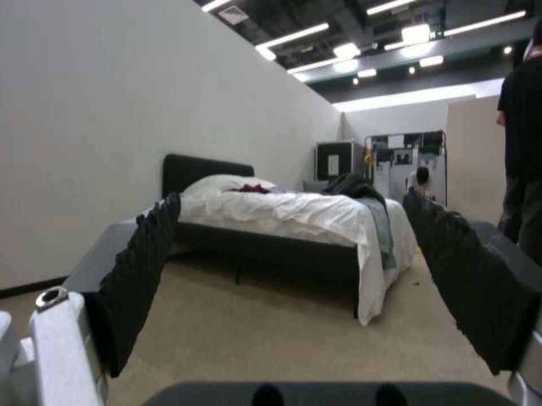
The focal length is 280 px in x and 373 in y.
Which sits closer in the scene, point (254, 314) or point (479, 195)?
point (254, 314)

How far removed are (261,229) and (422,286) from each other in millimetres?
1333

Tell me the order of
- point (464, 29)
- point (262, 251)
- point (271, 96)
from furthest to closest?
point (464, 29) → point (271, 96) → point (262, 251)

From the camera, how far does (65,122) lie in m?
1.971

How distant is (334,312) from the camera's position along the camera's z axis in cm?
166.5

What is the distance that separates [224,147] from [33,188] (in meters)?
1.829

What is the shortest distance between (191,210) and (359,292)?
1.490 m

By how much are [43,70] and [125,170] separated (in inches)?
28.95

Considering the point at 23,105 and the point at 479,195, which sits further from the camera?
the point at 479,195

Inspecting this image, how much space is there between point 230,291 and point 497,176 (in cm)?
457.0

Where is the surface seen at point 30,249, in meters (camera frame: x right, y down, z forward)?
(-1.624, 0.234, 1.831)

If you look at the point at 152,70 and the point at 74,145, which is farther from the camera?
the point at 152,70

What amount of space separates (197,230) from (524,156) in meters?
2.744

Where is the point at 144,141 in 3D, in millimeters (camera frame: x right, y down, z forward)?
(-1146, -420, 2454)

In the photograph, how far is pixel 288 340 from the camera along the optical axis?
4.480 ft

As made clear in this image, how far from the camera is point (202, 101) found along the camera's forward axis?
298.9cm

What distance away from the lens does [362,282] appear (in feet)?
5.037

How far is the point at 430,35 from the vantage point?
6629mm

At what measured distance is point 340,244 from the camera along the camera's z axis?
1.669 m

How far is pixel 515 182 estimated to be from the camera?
7.673 ft

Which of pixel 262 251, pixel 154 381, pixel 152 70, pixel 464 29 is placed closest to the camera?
pixel 154 381

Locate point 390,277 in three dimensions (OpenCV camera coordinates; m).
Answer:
(0.830, 0.386, 1.898)

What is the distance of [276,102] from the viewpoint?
416.6 cm
